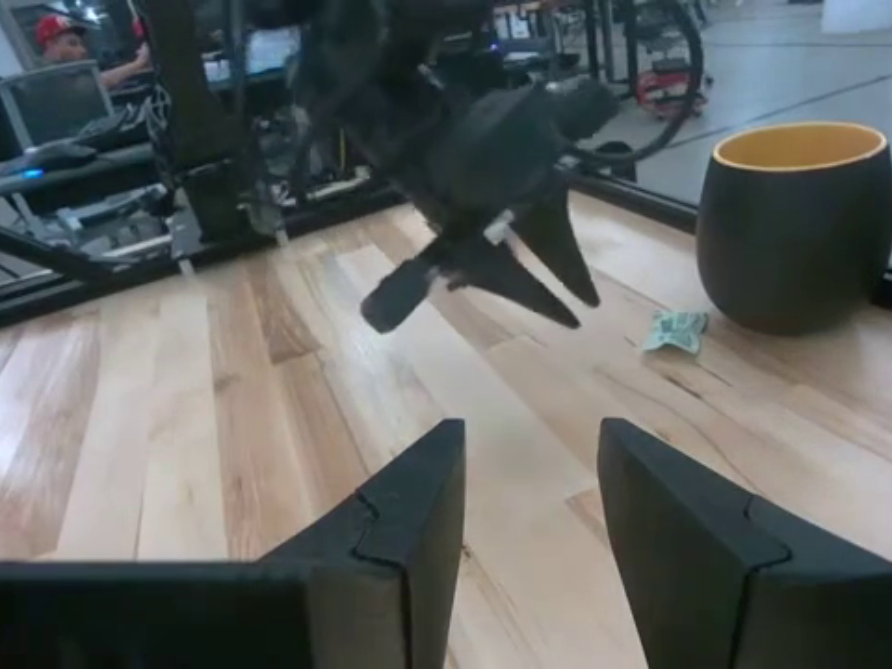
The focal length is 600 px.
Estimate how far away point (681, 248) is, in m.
0.497
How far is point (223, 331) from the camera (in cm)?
51.9
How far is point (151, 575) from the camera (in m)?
0.035
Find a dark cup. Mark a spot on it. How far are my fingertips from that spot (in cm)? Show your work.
Where the fingertips would meet: at (534, 440), depth ≈ 10.9 cm
Dark cup: at (798, 197), depth ≈ 30.7 cm
Ahead = object depth − fingertip depth = 30.7 − 10.9 = 19.8 cm
Right of the fingertips ≈ 15.5 cm
Down from the fingertips ≈ -9.0 cm
Straight-line distance = √(ahead² + right² + down²) = √(19.8² + 15.5² + (-9.0)²) = 26.7 cm
